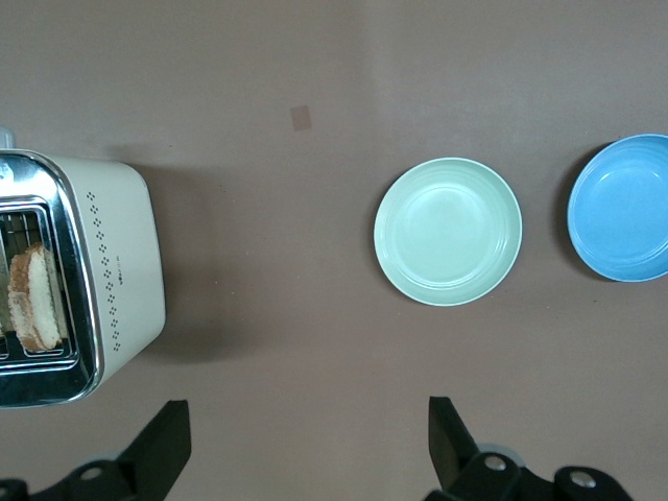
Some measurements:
To head to the bread, should the toaster move down or up in the image?

down

What sideways direction in this view does the toaster need to be moved for it to be in line with the gripper?

right

In this photo, is the bread on the left or the right side of the gripper?

left

